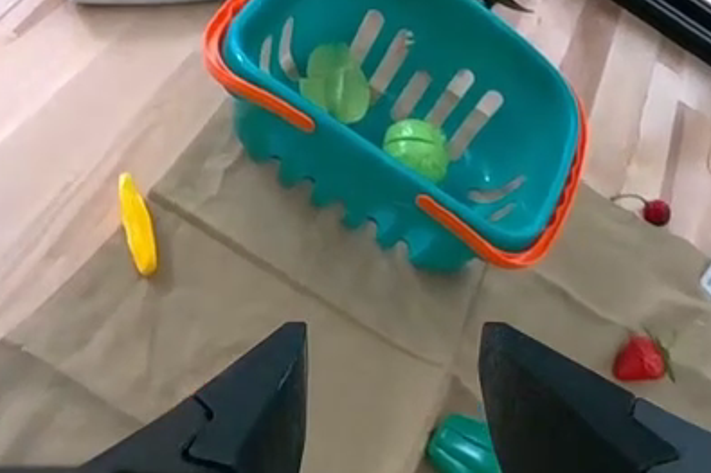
1. Assuming the lens faces north, is the red toy strawberry seen at (641, 364) east or west of the green toy pepper seen at (461, 454)?
east
2. If the photo is trimmed a little at a time from the top, which of the red berry seen at (657, 211) or the red toy strawberry seen at (641, 364) gets cut off first?
the red berry
3. Sweeping your eyes across the image from left to right, which do you reach first, the green toy pepper seen at (461, 454) or the red toy strawberry seen at (641, 364)?
the green toy pepper
4. If a robot planned a grasp for the basket seen at (458, 74) assuming it was the size of the red toy strawberry seen at (641, 364), would it overestimate or underestimate the object's width?
underestimate
5. Which way should the red berry seen at (657, 211) slide to reach the farther side edge of the photo, right or left?
left
6. If the red berry seen at (657, 211) were shoved to the right across the picture, would it head toward the middle or the edge?
the edge
